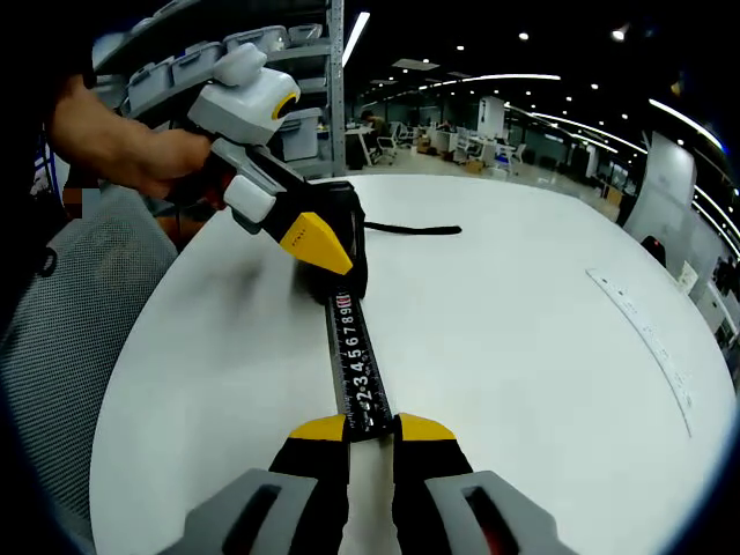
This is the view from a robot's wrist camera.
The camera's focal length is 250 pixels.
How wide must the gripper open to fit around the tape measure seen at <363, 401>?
2.5cm

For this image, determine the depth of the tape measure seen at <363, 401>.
11.7cm

